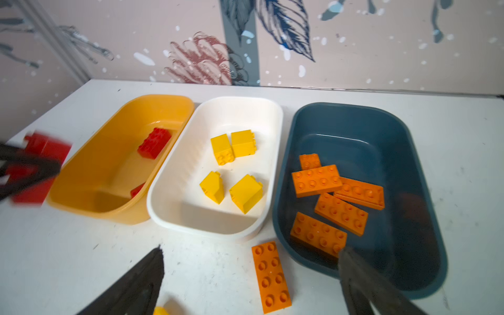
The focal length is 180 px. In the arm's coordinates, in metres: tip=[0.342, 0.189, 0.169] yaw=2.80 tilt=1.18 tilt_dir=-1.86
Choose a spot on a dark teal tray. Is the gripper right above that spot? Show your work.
Dark teal tray: pixel (381, 136)
Where the gripper would land: (264, 290)
Gap right in the image ~ 0.204 m
Gap up in the image ~ 0.194 m
Image right, in the arm's axes = (cos(yaw), sin(yaw)) = (cos(2.80), sin(2.80)) = (-0.942, 0.335)
Image up, in the arm's axes = (-sin(yaw), cos(yaw)) = (-0.335, -0.942)
Move = gap right * image right + gap up * image up = 0.204 * (-0.942, 0.335) + 0.194 * (-0.335, -0.942) = (-0.257, -0.114) m
Target = tip + move = (0.342, 0.189) + (-0.257, -0.114) = (0.085, 0.075) m
Distance to move = sqrt((-0.257)**2 + (-0.114)**2) = 0.281 m
Lined up (within 0.02 m)? 0.281 >= 0.02, so no
